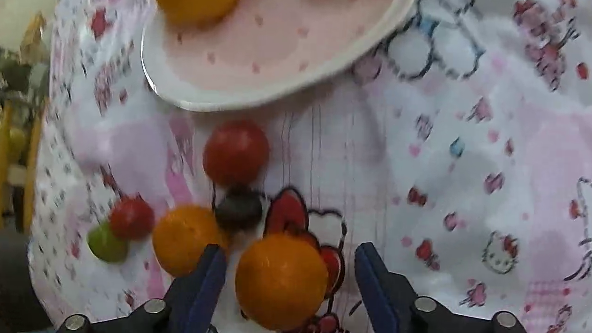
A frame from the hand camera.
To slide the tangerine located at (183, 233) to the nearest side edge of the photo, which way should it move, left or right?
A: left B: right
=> A: left
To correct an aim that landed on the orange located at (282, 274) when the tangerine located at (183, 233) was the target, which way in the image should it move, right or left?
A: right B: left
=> B: left
